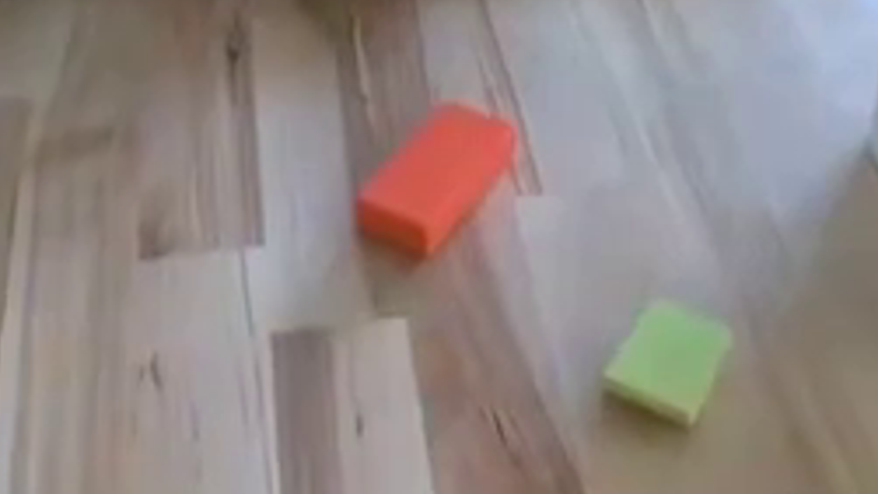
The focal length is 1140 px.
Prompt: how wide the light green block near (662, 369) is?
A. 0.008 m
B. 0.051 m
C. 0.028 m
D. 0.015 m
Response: C

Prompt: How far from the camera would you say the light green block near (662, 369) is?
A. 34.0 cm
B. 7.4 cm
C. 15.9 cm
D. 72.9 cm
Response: A

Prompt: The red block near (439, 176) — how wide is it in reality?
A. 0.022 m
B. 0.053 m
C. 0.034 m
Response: C

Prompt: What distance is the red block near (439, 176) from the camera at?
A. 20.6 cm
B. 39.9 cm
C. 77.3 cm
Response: B

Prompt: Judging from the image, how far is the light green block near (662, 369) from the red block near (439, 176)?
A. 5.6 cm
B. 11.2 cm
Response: B

